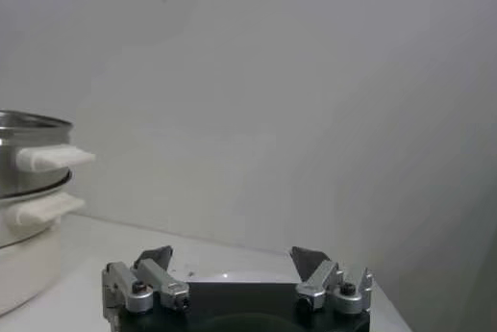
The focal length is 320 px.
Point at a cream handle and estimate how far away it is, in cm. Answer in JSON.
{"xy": [39, 159], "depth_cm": 32.5}
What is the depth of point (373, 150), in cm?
59.8
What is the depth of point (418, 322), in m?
0.655
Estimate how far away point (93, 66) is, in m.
0.651
